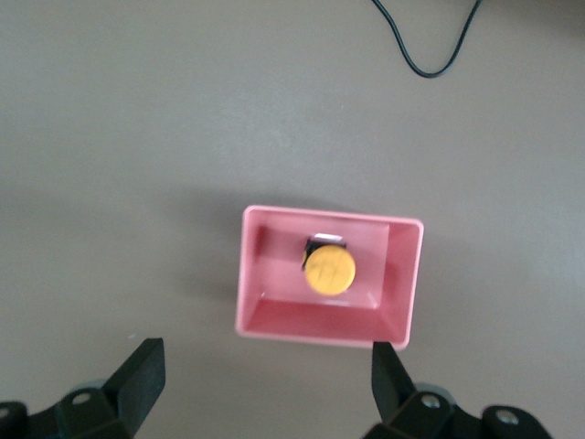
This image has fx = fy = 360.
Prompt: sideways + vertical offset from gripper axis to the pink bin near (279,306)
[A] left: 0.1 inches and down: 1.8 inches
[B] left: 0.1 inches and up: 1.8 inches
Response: A

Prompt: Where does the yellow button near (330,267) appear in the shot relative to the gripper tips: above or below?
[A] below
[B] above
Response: B

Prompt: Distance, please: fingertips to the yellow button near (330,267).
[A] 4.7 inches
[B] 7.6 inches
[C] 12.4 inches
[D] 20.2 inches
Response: A

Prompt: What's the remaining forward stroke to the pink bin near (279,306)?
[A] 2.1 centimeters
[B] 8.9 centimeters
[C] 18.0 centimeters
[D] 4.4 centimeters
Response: C

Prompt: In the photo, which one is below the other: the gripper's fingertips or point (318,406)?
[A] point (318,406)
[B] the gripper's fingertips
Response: A

